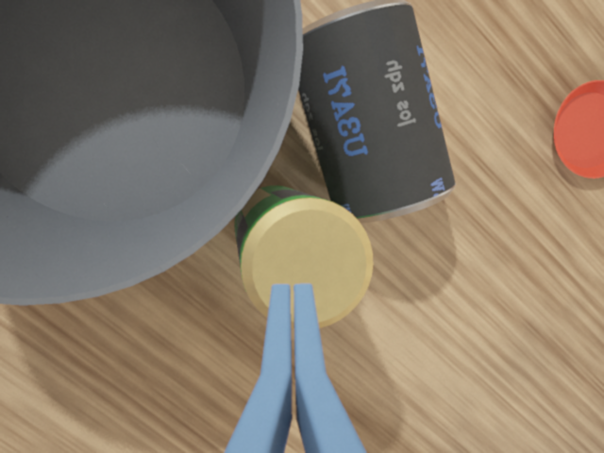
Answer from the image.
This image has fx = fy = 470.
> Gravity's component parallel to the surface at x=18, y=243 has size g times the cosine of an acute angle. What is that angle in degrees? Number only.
7
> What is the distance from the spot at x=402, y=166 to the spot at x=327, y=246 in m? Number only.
0.086
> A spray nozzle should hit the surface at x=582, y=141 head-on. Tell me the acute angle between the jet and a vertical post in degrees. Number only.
0
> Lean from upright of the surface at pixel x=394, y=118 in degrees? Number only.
89
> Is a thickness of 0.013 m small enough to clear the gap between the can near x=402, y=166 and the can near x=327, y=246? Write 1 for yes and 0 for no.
0
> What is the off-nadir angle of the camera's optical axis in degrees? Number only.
12
